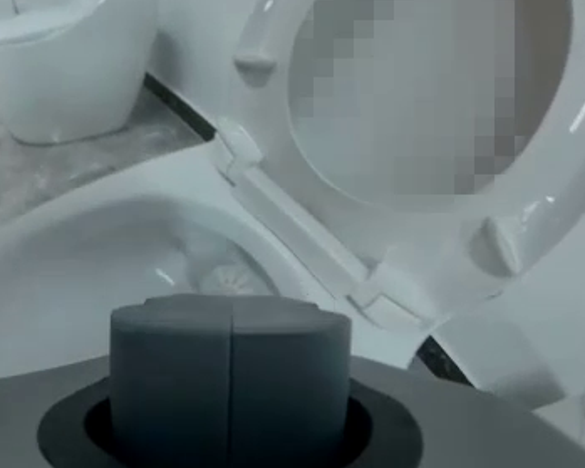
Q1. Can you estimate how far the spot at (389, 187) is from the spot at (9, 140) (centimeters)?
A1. about 131.2 centimeters

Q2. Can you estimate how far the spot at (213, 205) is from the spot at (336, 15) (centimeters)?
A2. about 24.4 centimeters

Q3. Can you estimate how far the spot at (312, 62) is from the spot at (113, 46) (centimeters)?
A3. about 77.5 centimeters

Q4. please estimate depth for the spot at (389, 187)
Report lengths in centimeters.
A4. about 24.8 centimeters

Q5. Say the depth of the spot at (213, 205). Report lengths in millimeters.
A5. about 286 millimeters

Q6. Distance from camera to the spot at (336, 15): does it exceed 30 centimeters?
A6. no

